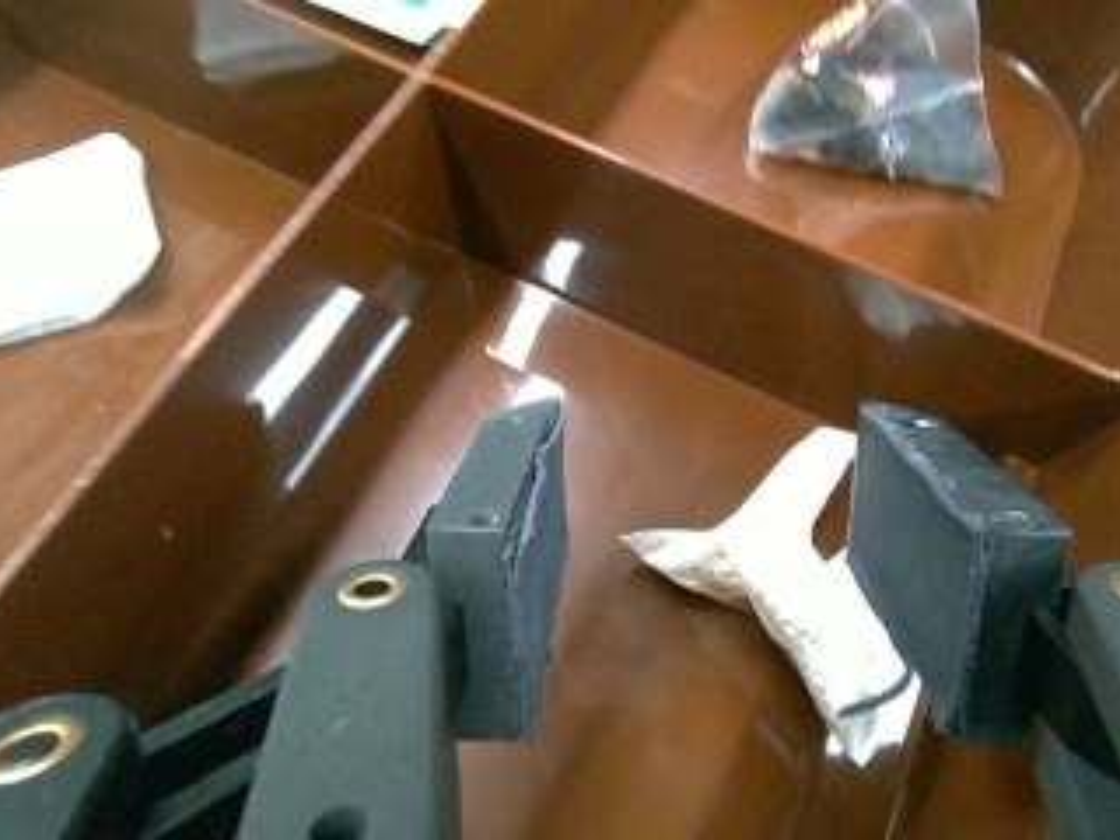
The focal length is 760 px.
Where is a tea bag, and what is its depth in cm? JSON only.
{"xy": [873, 96], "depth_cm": 16.5}
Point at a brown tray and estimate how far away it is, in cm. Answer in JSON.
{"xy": [491, 194], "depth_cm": 14.0}
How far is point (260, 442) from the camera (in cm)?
12.4
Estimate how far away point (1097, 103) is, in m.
0.180
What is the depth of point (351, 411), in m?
0.146
